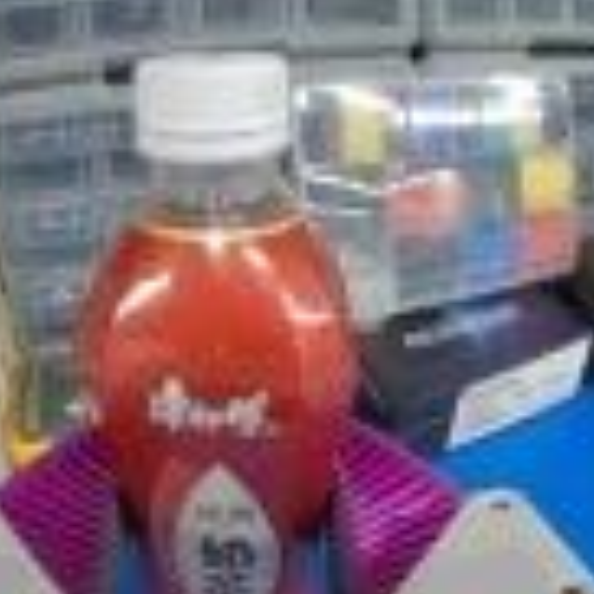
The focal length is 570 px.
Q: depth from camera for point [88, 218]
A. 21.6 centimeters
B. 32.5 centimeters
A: B
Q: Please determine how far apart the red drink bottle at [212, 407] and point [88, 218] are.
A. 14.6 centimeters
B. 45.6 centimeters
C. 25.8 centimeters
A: C
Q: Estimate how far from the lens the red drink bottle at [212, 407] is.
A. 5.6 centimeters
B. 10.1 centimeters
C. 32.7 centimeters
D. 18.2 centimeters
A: B
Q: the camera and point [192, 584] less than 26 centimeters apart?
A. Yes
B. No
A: A
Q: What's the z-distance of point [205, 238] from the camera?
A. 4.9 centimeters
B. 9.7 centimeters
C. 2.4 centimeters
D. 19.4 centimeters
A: B
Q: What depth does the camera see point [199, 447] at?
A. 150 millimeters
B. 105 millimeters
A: B
